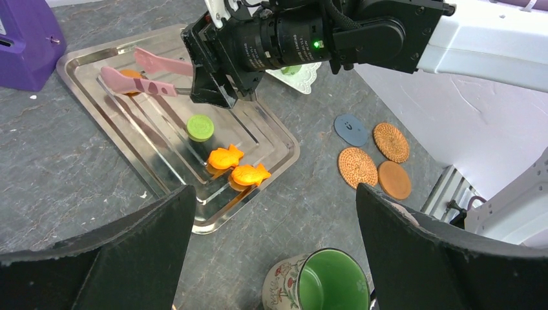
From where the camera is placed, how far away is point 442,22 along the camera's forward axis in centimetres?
21.2

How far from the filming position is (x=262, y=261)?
16.40 inches

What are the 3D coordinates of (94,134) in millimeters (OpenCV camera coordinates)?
(-261, -30, 394)

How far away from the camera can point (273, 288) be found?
364 millimetres

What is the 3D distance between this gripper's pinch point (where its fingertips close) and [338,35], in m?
0.15

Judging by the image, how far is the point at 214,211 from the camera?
1.373 feet

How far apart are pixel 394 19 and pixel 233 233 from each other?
0.34m

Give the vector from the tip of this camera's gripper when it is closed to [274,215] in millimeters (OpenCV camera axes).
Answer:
(-4, 79, 309)

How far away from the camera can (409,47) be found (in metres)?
0.23

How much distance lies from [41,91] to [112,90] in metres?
0.09

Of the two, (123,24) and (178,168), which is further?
(123,24)

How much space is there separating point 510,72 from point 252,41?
23.1 centimetres

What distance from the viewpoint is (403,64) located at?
0.24 metres

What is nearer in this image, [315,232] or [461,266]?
[461,266]

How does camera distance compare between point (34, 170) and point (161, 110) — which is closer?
point (34, 170)

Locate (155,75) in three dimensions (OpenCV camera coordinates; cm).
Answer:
(-21.1, -13.7, 47.5)

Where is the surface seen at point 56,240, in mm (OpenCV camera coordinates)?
(-261, 100, 325)

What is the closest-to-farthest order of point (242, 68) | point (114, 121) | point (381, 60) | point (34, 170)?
point (381, 60)
point (242, 68)
point (34, 170)
point (114, 121)

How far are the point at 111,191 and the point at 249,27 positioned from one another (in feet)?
0.91

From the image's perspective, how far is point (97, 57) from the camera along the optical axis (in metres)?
0.44

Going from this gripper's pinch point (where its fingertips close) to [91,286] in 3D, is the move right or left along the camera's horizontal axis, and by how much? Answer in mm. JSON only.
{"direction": "left", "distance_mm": 43}

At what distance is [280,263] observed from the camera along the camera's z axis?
0.41 m

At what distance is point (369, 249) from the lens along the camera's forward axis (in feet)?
0.42

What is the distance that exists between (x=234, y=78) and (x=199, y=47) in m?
0.05

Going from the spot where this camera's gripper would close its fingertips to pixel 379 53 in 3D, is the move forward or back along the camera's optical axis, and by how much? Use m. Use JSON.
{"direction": "forward", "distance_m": 0.084}

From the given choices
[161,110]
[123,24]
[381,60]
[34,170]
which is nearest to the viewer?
[381,60]

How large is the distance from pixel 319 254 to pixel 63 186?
0.34 m
